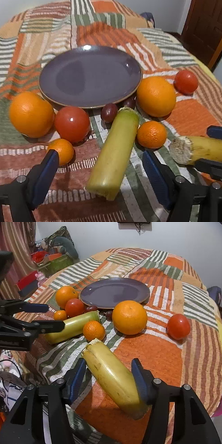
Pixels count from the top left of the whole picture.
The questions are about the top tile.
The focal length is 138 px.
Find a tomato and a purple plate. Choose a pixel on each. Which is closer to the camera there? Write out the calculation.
Tomato: at (72, 123), depth: about 15.6 cm
Purple plate: at (65, 97), depth: about 20.9 cm
Compare the depths: 15.6 < 20.9
Closer to the camera: tomato
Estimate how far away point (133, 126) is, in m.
0.158
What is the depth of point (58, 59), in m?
0.270
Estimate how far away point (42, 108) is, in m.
0.160
